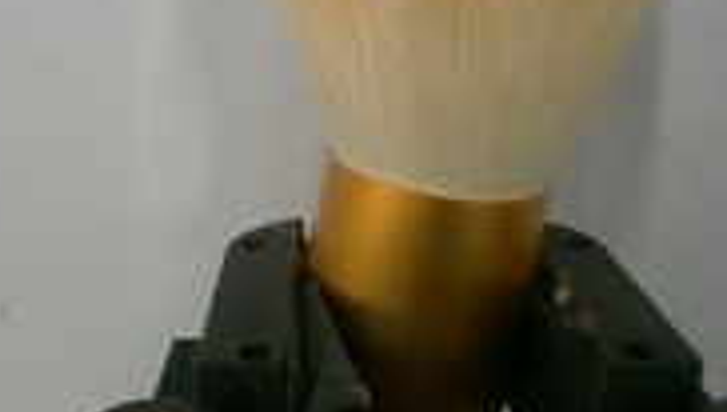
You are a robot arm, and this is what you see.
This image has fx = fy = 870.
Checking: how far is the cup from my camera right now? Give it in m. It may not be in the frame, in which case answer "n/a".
n/a
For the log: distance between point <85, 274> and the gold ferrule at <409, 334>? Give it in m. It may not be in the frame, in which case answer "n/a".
0.061 m.
